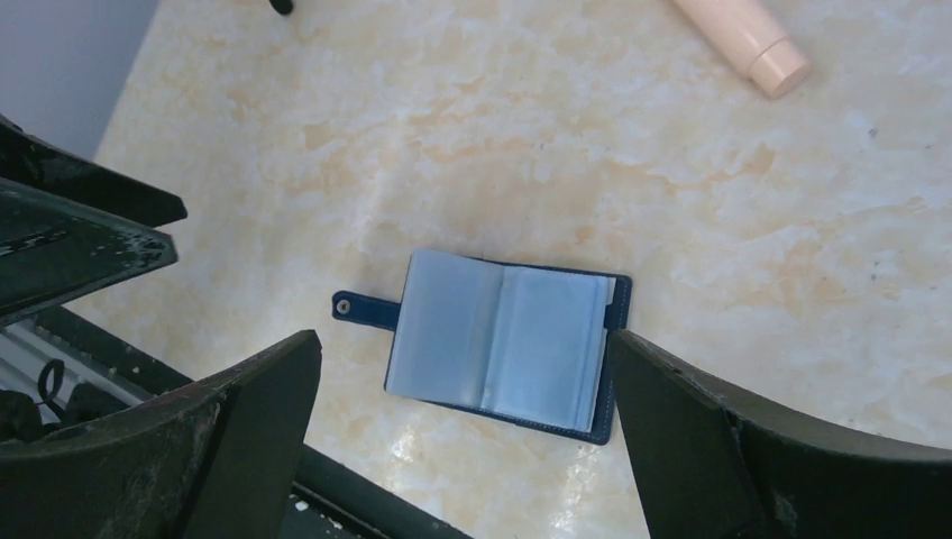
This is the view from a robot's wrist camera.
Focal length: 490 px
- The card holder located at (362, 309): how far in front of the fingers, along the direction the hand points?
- 12.5 cm along the approach axis.
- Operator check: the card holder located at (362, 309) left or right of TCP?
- Confirmed: left.
